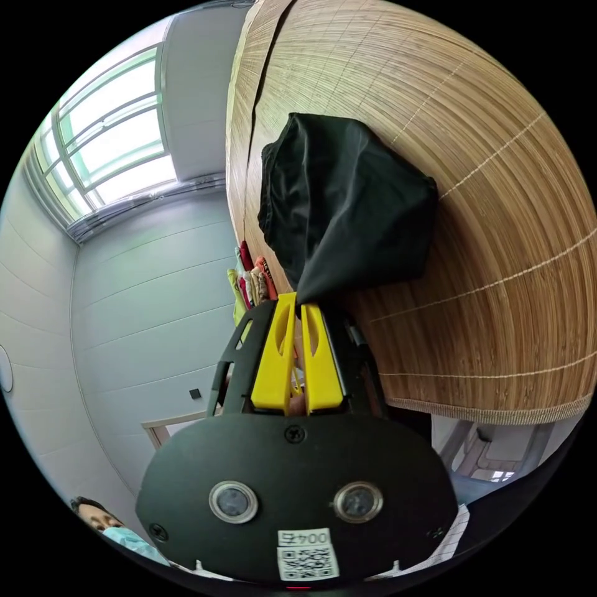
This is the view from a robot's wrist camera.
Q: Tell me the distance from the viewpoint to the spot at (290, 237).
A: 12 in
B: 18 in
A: A
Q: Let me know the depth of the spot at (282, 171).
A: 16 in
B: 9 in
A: B
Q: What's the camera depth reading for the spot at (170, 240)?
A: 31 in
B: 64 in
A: B
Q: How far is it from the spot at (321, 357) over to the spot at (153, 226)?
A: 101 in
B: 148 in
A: A
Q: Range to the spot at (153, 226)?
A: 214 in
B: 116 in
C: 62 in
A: C
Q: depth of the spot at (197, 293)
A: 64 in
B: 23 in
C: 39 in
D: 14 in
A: A
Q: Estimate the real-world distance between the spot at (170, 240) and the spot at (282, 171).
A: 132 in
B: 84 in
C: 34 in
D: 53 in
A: B
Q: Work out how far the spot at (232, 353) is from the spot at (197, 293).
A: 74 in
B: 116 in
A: A
